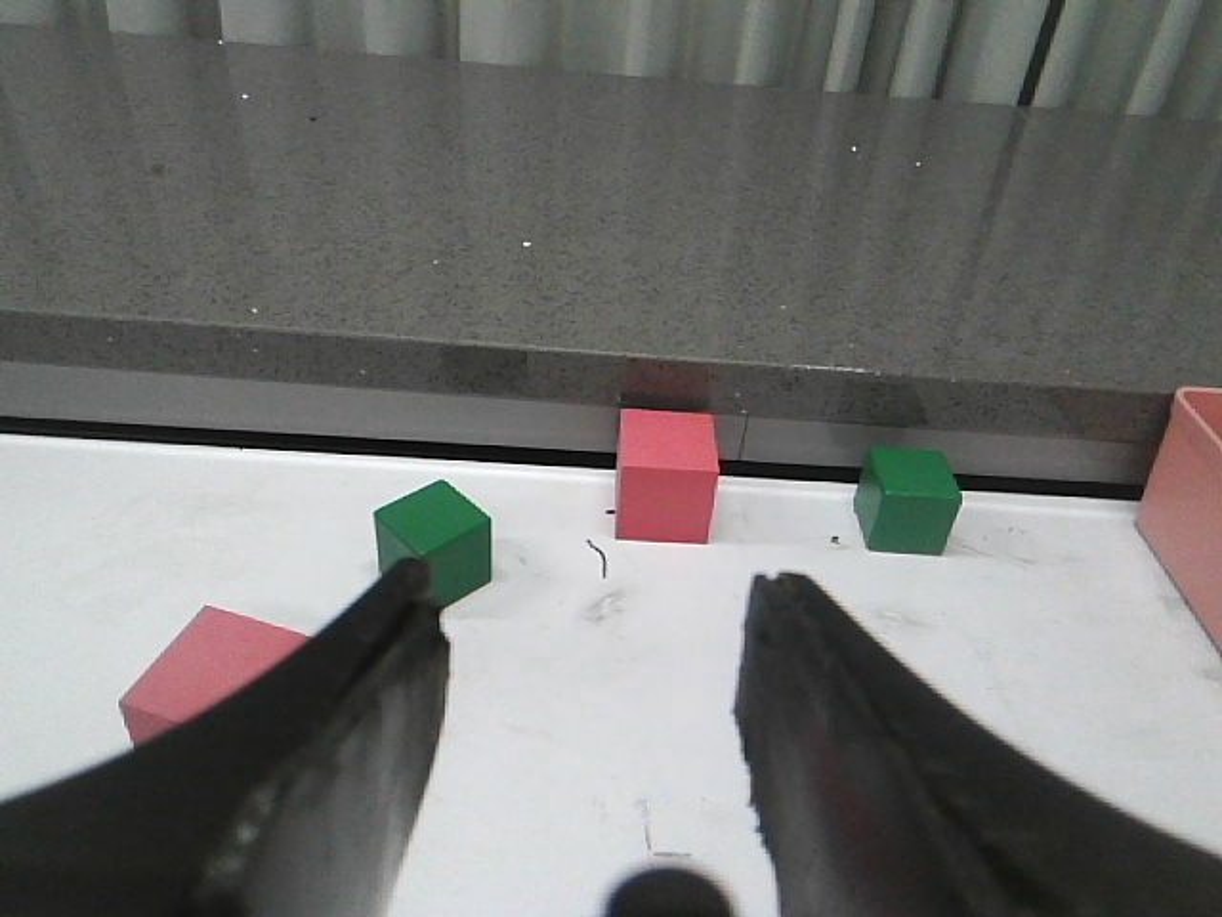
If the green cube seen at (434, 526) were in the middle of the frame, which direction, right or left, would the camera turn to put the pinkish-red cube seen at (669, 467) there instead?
Right.

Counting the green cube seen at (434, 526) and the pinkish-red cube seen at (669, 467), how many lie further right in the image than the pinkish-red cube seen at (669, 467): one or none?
None.

